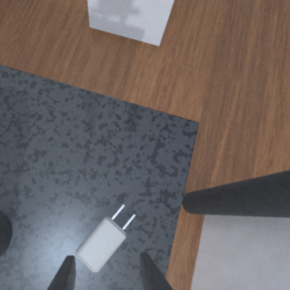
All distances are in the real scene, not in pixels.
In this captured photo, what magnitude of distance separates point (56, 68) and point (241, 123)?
0.907m

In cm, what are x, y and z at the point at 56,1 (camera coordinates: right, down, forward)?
(-47.9, -76.9, 117.2)

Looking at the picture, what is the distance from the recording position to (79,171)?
0.720ft

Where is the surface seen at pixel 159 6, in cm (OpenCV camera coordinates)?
(5.4, -57.2, 97.6)

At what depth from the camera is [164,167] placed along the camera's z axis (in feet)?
0.773

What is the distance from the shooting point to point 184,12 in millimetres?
1277

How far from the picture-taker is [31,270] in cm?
18.9

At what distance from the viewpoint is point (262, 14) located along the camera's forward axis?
1.350 metres

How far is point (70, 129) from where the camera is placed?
229 mm

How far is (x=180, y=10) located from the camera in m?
1.276

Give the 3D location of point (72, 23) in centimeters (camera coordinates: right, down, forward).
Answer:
(-37.7, -62.8, 115.0)

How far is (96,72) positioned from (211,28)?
2.143 feet

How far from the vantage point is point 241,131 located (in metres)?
1.130

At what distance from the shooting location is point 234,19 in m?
1.312
